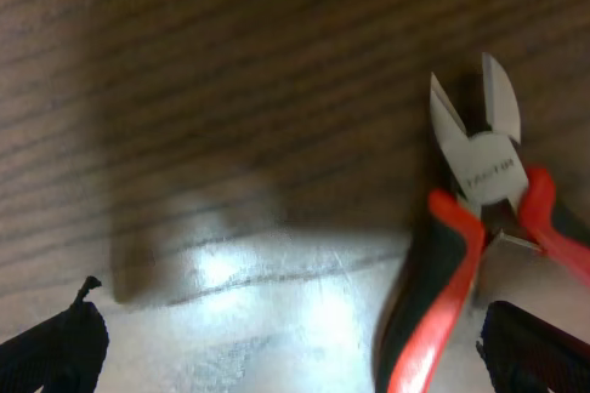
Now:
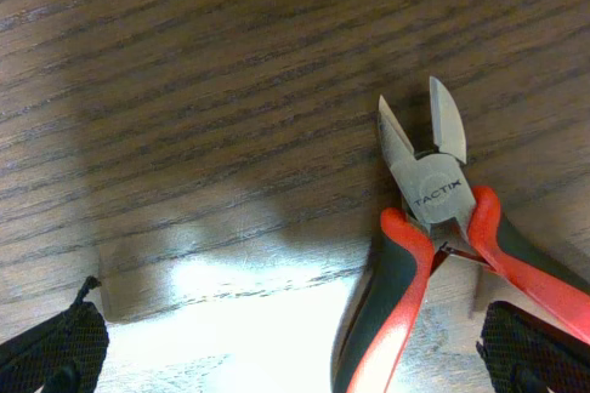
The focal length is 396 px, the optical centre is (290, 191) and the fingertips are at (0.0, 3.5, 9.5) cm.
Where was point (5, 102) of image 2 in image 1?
[23, 98]
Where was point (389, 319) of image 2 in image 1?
[433, 306]
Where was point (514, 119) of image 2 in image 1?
[569, 99]
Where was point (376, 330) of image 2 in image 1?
[420, 317]
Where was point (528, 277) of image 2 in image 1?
[583, 260]
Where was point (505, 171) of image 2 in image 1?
[560, 152]
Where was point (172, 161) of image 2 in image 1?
[213, 148]
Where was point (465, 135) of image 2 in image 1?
[520, 114]
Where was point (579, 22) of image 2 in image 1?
out of view
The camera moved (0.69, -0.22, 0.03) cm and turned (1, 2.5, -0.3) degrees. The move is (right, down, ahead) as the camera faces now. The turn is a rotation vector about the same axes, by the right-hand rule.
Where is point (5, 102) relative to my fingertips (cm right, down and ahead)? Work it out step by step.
Same point in image 1: (23, 98)
Lens distortion: small
Corrected for the turn = (23, 98) rotated by (-1, -2.5, 0.3) degrees = (-1, 101)
Disparity in x = -1 - 5 = -6 px, too small to triangulate
Depth by eye ~ 8.5 cm
Right of the camera = (x - centre x) * depth / focal length = (5 - 290) * 8.5 / 396 = -6.1 cm
Down from the camera = (y - centre y) * depth / focal length = (102 - 191) * 8.5 / 396 = -1.9 cm
From the fingertips = (right, down, depth) - fingertips = (-6.1, -1.9, 8.5) - (0.0, 3.5, 9.5) = (-6.1, -5.4, -1.0) cm
Would the fingertips close on that exact spot? no
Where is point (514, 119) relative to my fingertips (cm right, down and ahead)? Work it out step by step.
Same point in image 1: (569, 99)
Lens distortion: small, but the parallax is too slight for a reliable depth
Depth by eye ~ 8.6 cm
Right of the camera = (x - centre x) * depth / focal length = (514 - 290) * 8.6 / 396 = 4.9 cm
Down from the camera = (y - centre y) * depth / focal length = (119 - 191) * 8.6 / 396 = -1.6 cm
From the fingertips = (right, down, depth) - fingertips = (4.9, -1.6, 8.6) - (0.0, 3.5, 9.5) = (4.9, -5.1, -0.9) cm
Would the fingertips close on that exact spot? no
